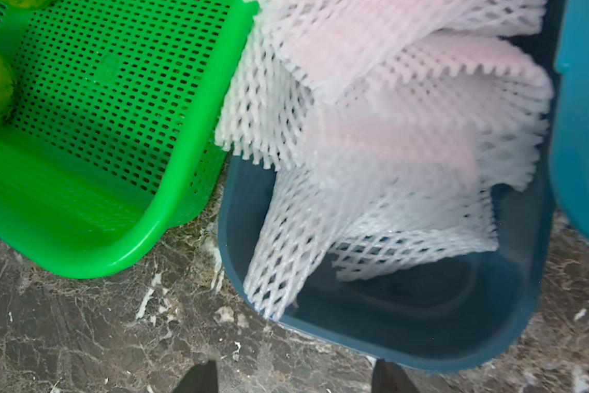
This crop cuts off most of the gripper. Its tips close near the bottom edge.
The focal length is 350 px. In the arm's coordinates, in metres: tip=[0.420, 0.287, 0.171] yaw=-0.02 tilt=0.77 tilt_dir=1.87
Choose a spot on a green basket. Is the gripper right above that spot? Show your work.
Green basket: pixel (98, 169)
Where the gripper would land: (339, 338)
Gap right in the image ≈ -0.225 m
Gap up in the image ≈ 0.116 m
Image right, in the arm's axes = (cos(yaw), sin(yaw)) = (cos(-0.02), sin(-0.02)) = (1.000, -0.020)
Image up, in the arm's axes = (-sin(yaw), cos(yaw)) = (0.020, 1.000)
Move = gap right × image right + gap up × image up = -0.225 × (1.000, -0.020) + 0.116 × (0.020, 1.000) = (-0.223, 0.121) m
Goal = tip + move = (0.420, 0.287) + (-0.223, 0.121) = (0.197, 0.408) m
Distance to move = √((-0.223)² + 0.121²) = 0.254 m
Lined up (within 0.02 m)? 0.254 ≥ 0.02, so no
